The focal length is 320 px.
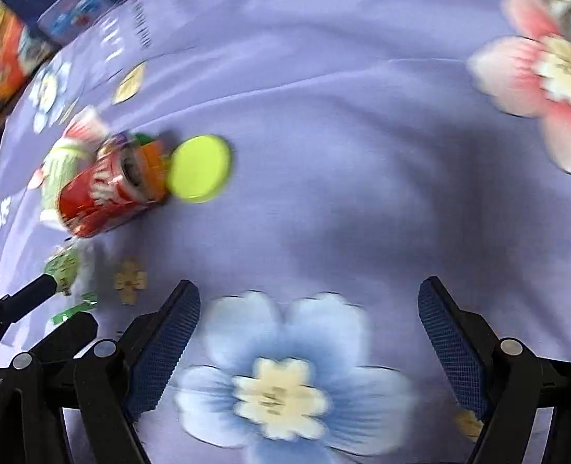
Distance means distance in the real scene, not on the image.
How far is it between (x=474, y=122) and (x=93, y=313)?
0.360 metres

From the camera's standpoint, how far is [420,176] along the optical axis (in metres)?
0.192

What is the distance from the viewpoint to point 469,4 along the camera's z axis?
179 mm

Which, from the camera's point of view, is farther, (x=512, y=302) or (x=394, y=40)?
(x=394, y=40)

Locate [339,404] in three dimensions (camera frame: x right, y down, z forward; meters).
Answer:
(0.032, 0.111, 0.182)

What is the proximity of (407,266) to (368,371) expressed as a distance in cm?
6.9

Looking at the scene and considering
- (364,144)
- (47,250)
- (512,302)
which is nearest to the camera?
(512,302)

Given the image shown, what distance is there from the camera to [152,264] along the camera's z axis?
252 millimetres

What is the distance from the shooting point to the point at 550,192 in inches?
6.14

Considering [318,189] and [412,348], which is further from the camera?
[318,189]

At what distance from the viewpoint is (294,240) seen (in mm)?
215

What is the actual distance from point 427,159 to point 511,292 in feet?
0.335

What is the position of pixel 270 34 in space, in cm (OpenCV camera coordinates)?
(-1.7, -18.2, 25.7)

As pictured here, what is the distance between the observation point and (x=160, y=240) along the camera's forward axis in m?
0.254

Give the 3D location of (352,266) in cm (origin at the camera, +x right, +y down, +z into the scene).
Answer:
(4.2, 2.2, 19.8)

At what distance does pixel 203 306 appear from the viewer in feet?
0.748

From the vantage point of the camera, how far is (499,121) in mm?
175

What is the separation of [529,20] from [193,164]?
0.971 ft

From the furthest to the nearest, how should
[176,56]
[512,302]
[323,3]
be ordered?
[176,56]
[323,3]
[512,302]

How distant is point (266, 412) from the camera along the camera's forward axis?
197 mm

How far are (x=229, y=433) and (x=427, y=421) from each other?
0.447 feet

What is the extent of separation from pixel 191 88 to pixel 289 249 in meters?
0.186

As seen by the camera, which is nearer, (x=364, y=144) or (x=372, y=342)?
(x=372, y=342)
